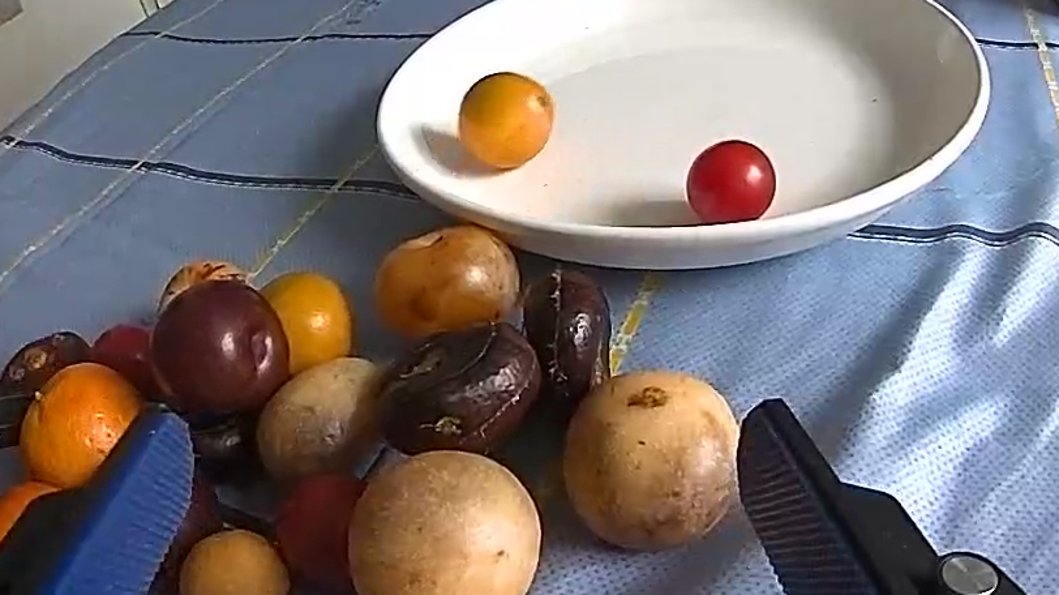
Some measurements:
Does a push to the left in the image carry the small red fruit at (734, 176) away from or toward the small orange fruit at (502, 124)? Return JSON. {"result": "toward"}
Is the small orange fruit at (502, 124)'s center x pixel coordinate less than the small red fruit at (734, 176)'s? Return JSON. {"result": "yes"}
